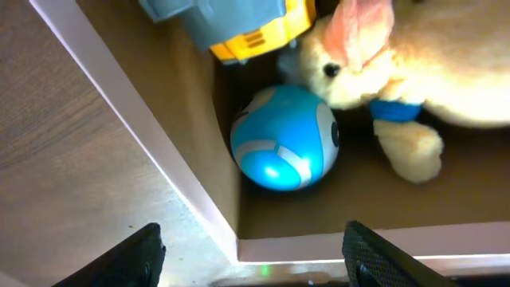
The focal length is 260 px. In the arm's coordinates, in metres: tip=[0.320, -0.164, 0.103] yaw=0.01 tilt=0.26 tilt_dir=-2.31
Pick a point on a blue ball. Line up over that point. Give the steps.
Blue ball: pixel (284, 138)
Going straight down, the gripper lands at: (268, 168)
Gap right in the picture ≈ 0.006 m
Gap up in the picture ≈ 0.013 m
Picture right, in the arm's axes = (cos(yaw), sin(yaw)) = (cos(0.01), sin(0.01)) = (1.000, 0.010)
Picture up, in the arm's axes = (-sin(yaw), cos(yaw)) = (-0.010, 1.000)
Move = gap right × picture right + gap up × picture up = 0.006 × (1.000, 0.010) + 0.013 × (-0.010, 1.000) = (0.006, 0.013) m
New position = tip + move = (0.320, -0.164) + (0.006, 0.013) = (0.326, -0.151) m
Distance to move = √(0.006² + 0.013²) = 0.014 m
Lined up before moving (within 0.02 m)? 0.014 < 0.02, so yes
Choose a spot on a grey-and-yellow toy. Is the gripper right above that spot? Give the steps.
Grey-and-yellow toy: pixel (232, 25)
Going straight down, the gripper lands at: (268, 168)
Gap right in the picture ≈ -0.015 m
Gap up in the picture ≈ 0.063 m
Picture right, in the arm's axes = (cos(yaw), sin(yaw)) = (cos(0.01), sin(0.01)) = (1.000, 0.010)
Picture up, in the arm's axes = (-sin(yaw), cos(yaw)) = (-0.010, 1.000)
Move = gap right × picture right + gap up × picture up = -0.015 × (1.000, 0.010) + 0.063 × (-0.010, 1.000) = (-0.016, 0.063) m
New position = tip + move = (0.320, -0.164) + (-0.016, 0.063) = (0.304, -0.101) m
Distance to move = √((-0.016)² + 0.063²) = 0.065 m
Lined up (within 0.02 m)? 0.065 ≥ 0.02, so no
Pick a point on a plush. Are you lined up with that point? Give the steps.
Plush: pixel (406, 64)
Going straight down, the gripper lands at: (268, 168)
Gap right in the picture ≈ 0.054 m
Gap up in the picture ≈ 0.045 m
Picture right, in the arm's axes = (cos(yaw), sin(yaw)) = (cos(0.01), sin(0.01)) = (1.000, 0.010)
Picture up, in the arm's axes = (-sin(yaw), cos(yaw)) = (-0.010, 1.000)
Move = gap right × picture right + gap up × picture up = 0.054 × (1.000, 0.010) + 0.045 × (-0.010, 1.000) = (0.054, 0.046) m
New position = tip + move = (0.320, -0.164) + (0.054, 0.046) = (0.374, -0.118) m
Distance to move = √(0.054² + 0.046²) = 0.071 m
Lined up (within 0.02 m)? 0.071 ≥ 0.02, so no
